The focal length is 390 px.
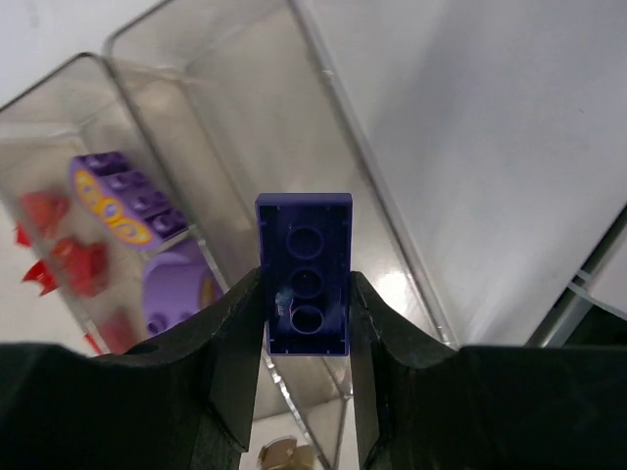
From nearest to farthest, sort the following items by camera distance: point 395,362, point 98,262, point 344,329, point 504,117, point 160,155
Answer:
1. point 395,362
2. point 344,329
3. point 504,117
4. point 160,155
5. point 98,262

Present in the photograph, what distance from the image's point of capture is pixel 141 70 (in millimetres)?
211

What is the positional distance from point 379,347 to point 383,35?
17.0 centimetres

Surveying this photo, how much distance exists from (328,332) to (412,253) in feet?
0.304

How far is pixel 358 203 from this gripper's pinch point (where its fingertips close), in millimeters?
80

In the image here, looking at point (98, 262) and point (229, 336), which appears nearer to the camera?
point (229, 336)

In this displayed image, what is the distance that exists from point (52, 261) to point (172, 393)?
0.244 meters

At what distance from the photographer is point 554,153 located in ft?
0.645

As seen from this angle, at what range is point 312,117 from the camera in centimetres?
20.8

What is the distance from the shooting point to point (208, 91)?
0.696 ft

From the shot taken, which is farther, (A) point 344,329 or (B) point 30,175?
(B) point 30,175

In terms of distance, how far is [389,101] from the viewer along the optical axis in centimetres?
20.1

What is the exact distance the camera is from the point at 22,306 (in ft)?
0.900

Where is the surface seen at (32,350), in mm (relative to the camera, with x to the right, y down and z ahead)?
(-26, 11, 35)

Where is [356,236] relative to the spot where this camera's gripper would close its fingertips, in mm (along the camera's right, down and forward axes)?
(25, -16, 73)

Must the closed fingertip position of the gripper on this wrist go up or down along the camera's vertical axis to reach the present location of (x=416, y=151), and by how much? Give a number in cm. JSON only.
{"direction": "up", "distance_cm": 6.2}

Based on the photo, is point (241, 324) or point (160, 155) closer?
point (241, 324)

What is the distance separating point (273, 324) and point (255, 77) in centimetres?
13.4

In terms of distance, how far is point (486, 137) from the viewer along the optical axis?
0.200m

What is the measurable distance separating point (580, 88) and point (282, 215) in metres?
0.165

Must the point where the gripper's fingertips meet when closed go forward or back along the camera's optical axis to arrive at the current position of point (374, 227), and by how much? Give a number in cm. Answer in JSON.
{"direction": "forward", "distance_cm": 7.0}

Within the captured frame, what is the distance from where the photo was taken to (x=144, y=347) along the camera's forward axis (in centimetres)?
7.7

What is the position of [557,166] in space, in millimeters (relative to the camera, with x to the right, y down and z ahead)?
(123, -34, 198)

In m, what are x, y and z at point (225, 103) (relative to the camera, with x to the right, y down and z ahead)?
(-0.053, -0.072, 0.212)

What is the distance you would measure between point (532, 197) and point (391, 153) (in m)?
0.078

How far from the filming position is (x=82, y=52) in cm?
21.7

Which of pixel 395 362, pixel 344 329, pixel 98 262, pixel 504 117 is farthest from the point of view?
pixel 98 262
